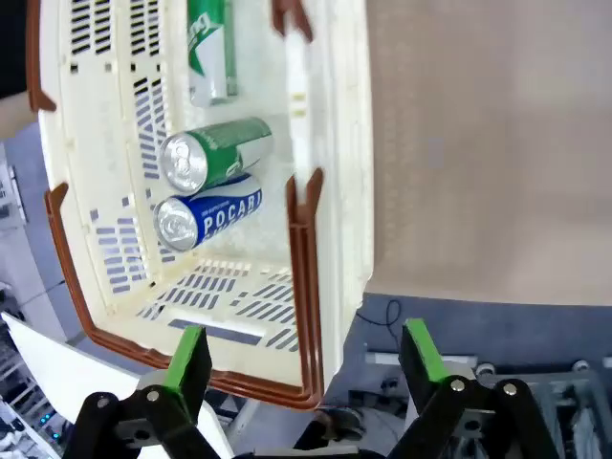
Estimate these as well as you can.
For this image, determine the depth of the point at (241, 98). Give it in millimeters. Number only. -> 369
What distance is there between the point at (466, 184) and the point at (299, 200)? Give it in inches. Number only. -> 8.9
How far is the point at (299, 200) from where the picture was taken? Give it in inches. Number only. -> 6.8
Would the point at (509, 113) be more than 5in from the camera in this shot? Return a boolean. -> True
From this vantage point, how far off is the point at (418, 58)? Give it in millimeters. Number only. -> 295
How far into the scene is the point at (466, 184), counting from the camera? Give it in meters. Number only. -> 0.324
